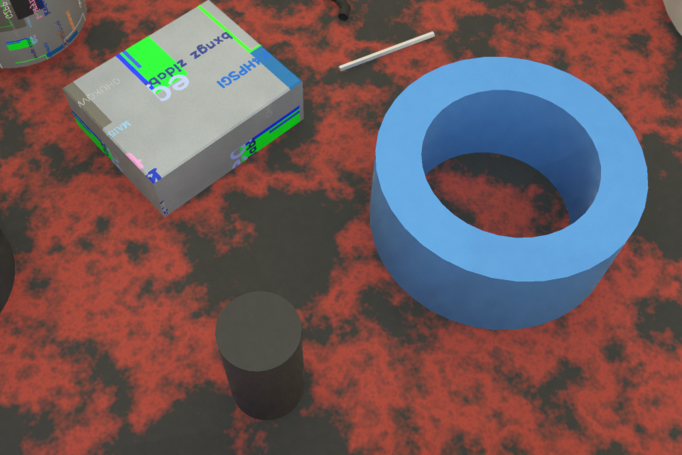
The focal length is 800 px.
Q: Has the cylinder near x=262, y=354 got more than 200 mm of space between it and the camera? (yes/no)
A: Yes
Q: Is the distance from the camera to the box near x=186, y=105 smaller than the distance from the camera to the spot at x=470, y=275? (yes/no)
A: No
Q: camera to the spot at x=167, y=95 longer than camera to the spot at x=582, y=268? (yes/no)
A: Yes
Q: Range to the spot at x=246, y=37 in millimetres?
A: 393 mm
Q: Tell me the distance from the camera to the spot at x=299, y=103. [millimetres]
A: 392 mm
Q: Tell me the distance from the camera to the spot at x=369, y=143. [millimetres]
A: 400 mm
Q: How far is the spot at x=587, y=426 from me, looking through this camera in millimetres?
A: 330 mm
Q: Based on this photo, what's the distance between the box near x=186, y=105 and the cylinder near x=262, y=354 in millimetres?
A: 143 mm
